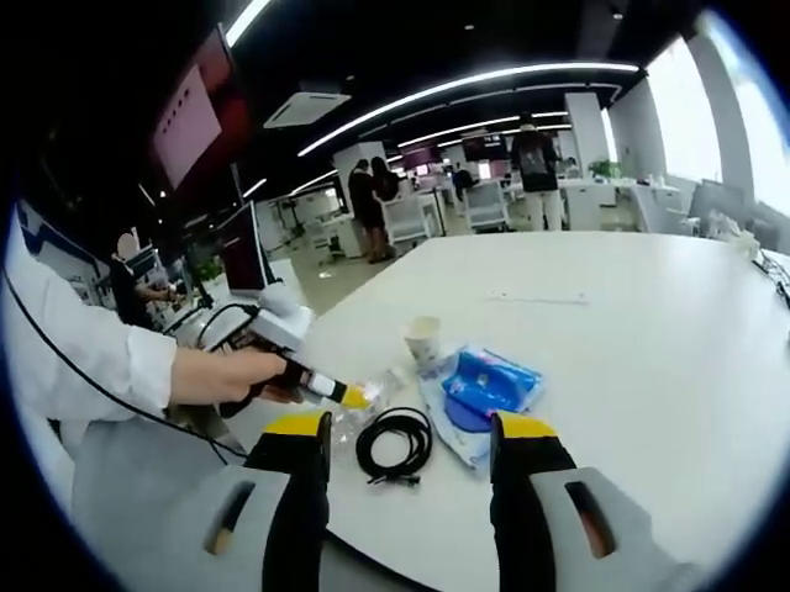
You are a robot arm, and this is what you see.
Q1. How much is the width of the cup at (x=424, y=329) in meters?
A1. That'd be about 0.052 m.

Q2. How much length does the cup at (x=424, y=329) have in meters?
A2. It measures roughly 0.091 m.

Q3. Find the distance between the cup at (x=424, y=329) and the camera. I need it in meters.
A3. The camera is 0.451 m from the cup at (x=424, y=329).

